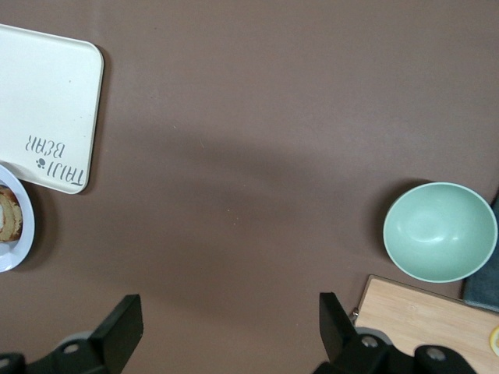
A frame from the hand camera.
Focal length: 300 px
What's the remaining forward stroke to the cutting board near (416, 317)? The axial distance from the jaws to the cutting board near (416, 317) is 26.1 cm.
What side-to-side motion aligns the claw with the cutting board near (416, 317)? Relative to the jaws, the side-to-side position of the cutting board near (416, 317) is 25.9 cm to the right.
